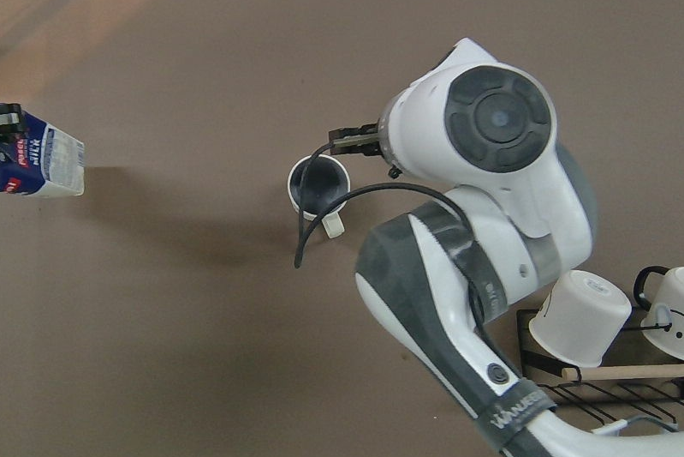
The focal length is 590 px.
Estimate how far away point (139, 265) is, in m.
0.848
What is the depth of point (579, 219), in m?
0.408
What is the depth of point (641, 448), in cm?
33.3
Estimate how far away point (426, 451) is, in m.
0.817
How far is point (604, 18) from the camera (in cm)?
88.3
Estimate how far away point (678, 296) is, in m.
0.705
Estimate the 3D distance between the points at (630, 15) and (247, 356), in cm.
76.3
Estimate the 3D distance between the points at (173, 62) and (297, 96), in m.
0.194
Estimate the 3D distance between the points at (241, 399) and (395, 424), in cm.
21.8
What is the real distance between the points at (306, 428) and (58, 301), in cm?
39.6
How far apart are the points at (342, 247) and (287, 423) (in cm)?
25.8
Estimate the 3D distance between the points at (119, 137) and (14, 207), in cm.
18.0
